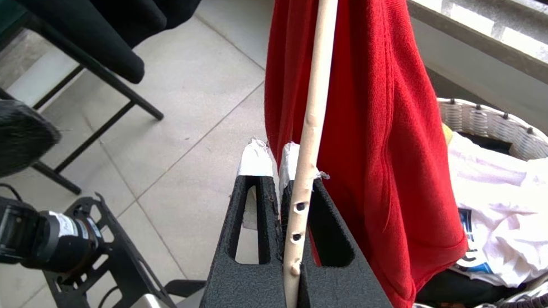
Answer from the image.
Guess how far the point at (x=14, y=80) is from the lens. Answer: 127.3 cm
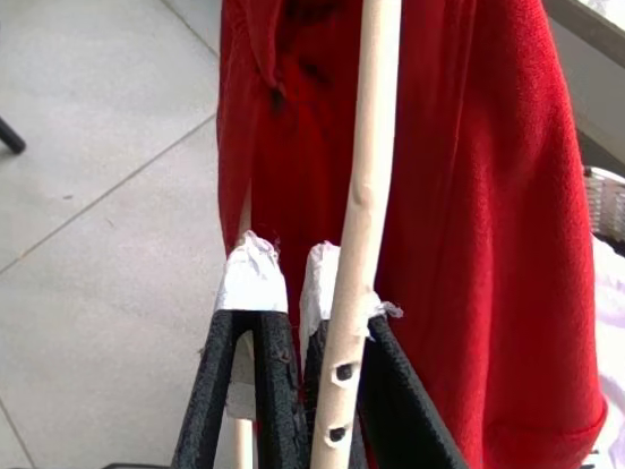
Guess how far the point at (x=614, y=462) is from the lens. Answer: 56.2 cm
